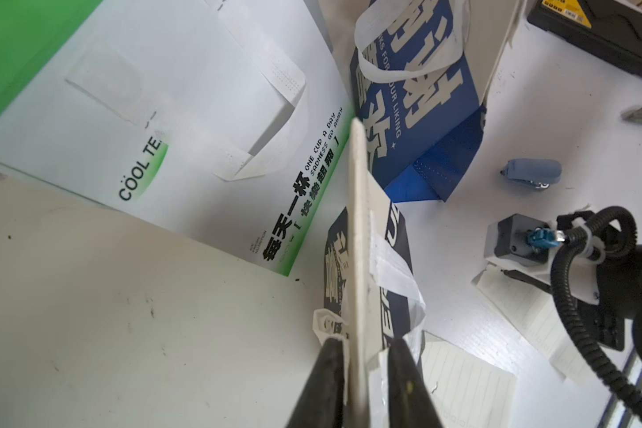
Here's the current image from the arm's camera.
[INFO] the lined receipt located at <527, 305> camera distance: 34.0 centimetres
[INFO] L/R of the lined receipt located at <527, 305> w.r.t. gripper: right
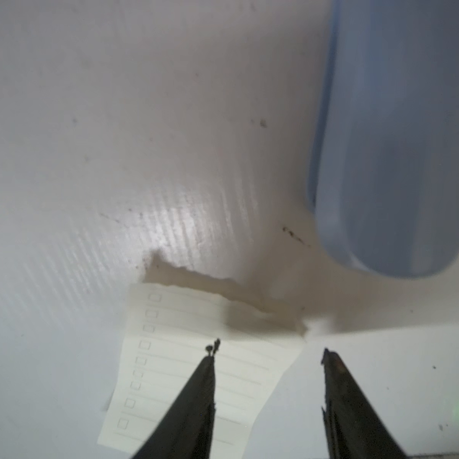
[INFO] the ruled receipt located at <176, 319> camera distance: 10.7 centimetres
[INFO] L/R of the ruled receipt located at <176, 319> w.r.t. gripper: left
